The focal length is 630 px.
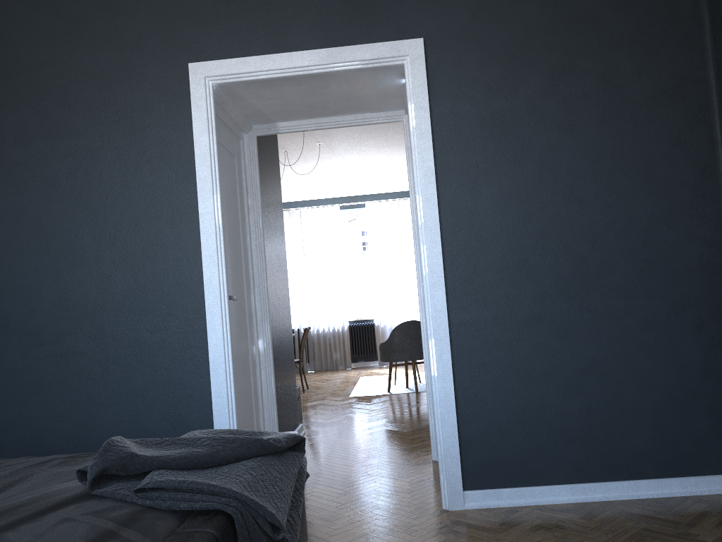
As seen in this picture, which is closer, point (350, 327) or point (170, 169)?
point (170, 169)

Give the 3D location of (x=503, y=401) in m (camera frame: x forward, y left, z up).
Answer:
(2.99, -0.68, -0.58)

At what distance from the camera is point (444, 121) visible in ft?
10.0

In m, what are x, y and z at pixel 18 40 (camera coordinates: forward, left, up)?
(3.22, 1.76, 1.24)

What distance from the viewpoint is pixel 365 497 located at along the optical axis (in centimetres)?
328

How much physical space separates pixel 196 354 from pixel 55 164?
1215 millimetres

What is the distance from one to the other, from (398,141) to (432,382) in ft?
17.0

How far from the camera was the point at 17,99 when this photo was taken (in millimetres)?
3210

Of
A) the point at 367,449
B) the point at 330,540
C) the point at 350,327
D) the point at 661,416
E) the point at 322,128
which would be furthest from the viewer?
the point at 350,327

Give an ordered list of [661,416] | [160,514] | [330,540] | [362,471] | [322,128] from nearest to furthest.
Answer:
[160,514] → [330,540] → [661,416] → [362,471] → [322,128]

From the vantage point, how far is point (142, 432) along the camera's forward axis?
3097 millimetres

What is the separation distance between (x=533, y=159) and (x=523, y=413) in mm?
1221

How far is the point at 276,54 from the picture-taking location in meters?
3.10

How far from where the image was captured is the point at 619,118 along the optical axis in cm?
301

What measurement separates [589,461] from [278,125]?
269 centimetres

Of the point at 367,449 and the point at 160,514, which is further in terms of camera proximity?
the point at 367,449

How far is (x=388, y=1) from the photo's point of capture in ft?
10.2

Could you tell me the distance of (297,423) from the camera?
16.7 feet

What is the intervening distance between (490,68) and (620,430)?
184 centimetres

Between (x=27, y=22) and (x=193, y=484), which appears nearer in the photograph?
(x=193, y=484)

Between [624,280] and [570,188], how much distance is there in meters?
0.51

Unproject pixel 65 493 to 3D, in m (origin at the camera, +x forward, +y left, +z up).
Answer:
(1.42, 0.67, -0.48)

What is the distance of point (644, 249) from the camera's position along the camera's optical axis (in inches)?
117
